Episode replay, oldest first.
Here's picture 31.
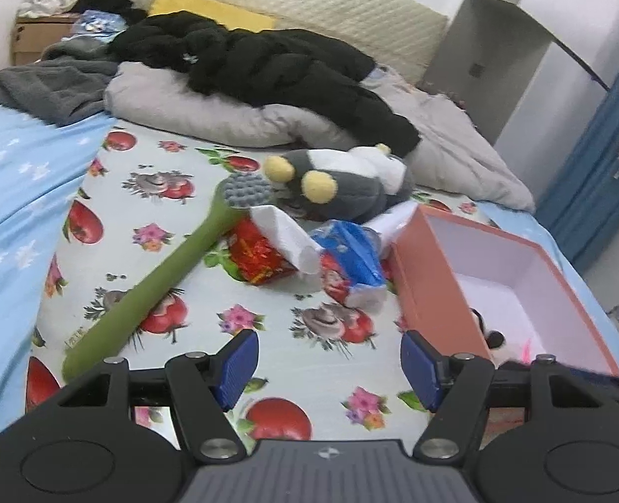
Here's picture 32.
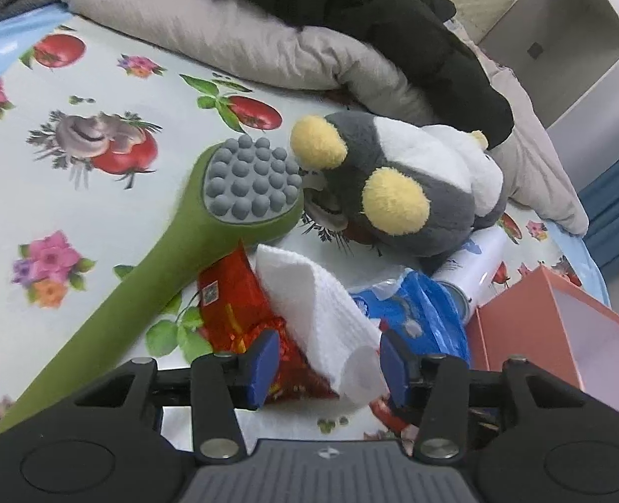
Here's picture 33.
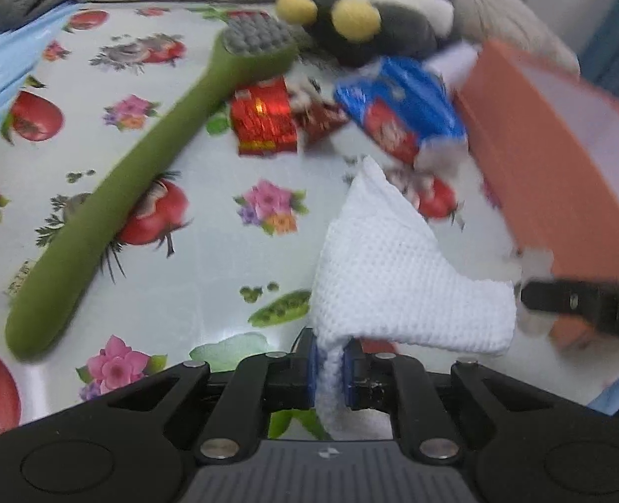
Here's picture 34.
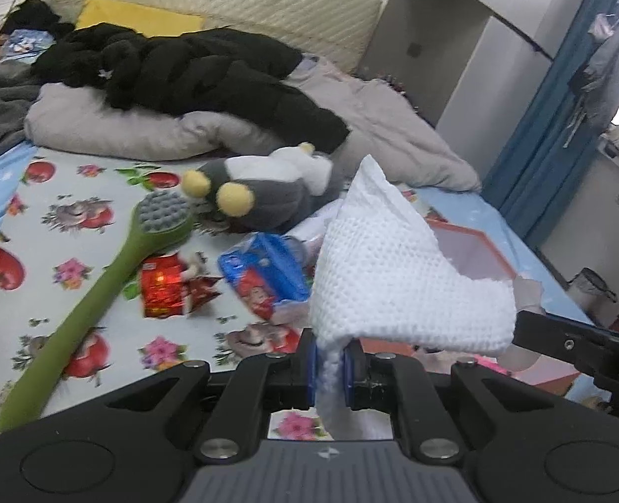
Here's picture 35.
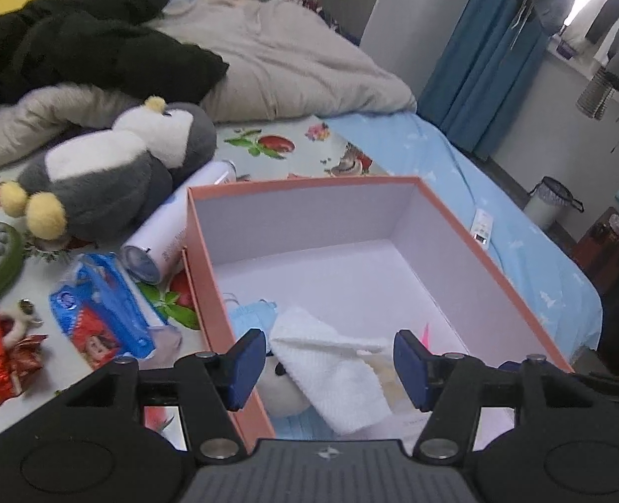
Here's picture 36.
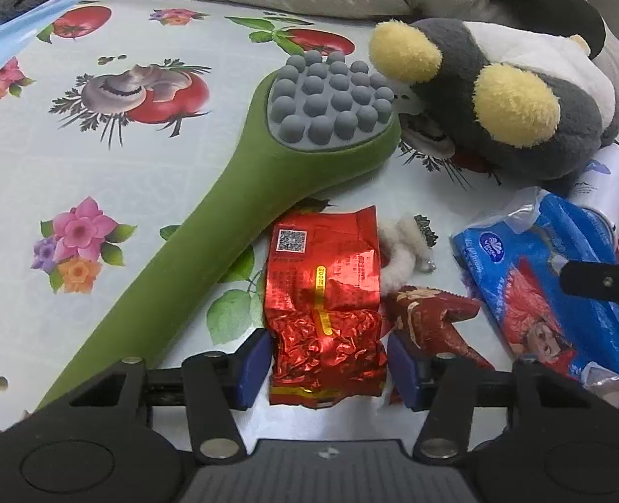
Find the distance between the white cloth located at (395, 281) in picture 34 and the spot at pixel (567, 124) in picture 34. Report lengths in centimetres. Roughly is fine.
approximately 239 cm
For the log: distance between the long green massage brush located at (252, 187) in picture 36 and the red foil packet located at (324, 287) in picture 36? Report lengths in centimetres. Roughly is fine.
approximately 6 cm
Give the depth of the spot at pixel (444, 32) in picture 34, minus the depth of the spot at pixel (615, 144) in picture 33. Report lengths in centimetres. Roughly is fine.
149 cm
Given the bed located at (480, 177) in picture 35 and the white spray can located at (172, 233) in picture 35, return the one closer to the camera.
the white spray can
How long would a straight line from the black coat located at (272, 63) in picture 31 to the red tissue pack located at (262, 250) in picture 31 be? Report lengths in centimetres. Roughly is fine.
approximately 54 cm
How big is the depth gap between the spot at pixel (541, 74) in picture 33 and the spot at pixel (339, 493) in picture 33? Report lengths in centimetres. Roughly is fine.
approximately 35 cm
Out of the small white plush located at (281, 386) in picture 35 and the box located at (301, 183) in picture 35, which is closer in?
the small white plush
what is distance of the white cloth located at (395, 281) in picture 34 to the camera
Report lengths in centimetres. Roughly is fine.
approximately 14 cm
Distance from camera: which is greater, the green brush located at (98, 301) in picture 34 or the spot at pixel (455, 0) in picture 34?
the spot at pixel (455, 0) in picture 34
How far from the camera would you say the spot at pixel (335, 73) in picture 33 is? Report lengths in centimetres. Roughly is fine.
approximately 44 cm
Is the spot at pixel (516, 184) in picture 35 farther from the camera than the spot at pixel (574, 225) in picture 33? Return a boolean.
true
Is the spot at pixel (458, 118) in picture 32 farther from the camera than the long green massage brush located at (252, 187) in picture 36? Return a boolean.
true
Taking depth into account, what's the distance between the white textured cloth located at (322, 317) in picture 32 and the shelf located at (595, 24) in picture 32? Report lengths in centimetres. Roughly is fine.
approximately 228 cm
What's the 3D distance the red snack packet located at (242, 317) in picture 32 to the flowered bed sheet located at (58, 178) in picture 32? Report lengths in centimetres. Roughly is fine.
approximately 19 cm
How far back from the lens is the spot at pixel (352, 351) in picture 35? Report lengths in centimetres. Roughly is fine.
approximately 33 cm
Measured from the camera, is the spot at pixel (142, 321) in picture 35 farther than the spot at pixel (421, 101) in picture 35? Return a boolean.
false
